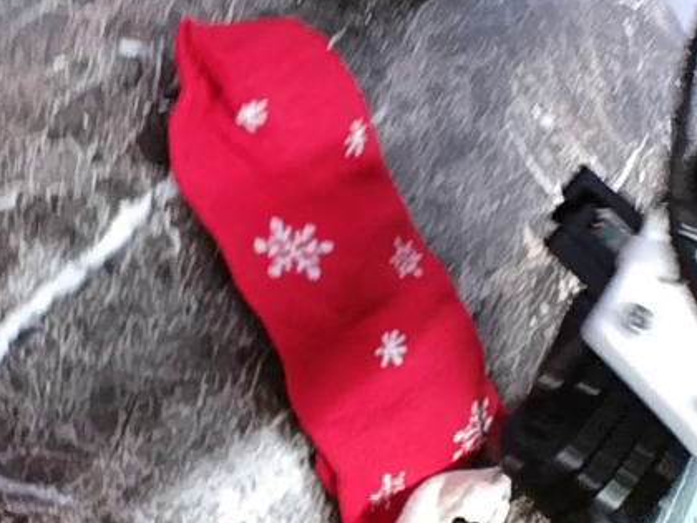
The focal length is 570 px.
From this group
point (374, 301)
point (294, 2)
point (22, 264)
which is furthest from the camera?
point (294, 2)

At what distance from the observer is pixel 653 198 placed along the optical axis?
0.355m

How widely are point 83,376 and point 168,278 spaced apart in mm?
36

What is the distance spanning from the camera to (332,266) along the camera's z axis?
17.2 cm

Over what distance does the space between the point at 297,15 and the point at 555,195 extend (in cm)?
15.6

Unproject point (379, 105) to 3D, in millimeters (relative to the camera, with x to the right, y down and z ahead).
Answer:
(12, -60, 215)

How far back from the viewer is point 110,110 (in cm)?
15.1

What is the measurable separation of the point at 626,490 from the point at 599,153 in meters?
0.283

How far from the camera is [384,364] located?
171 millimetres

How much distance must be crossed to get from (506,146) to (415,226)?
0.081 meters

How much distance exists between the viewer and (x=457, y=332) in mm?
189

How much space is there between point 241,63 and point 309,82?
0.078 feet

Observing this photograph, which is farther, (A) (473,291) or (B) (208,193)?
(A) (473,291)

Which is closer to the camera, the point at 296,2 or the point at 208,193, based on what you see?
the point at 208,193

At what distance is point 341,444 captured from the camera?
6.26 inches

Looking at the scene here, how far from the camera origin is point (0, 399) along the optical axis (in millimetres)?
118

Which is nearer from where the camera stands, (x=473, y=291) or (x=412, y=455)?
(x=412, y=455)

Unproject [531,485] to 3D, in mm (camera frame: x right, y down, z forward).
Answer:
(33, 41, 95)

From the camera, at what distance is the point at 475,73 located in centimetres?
26.0

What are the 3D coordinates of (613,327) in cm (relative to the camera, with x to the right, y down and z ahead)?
(4.8, 1.2, 9.6)

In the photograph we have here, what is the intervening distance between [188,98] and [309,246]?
5.6 cm

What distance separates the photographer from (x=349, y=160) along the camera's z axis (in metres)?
0.182

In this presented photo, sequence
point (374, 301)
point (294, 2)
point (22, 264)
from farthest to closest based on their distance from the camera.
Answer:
point (294, 2) → point (374, 301) → point (22, 264)
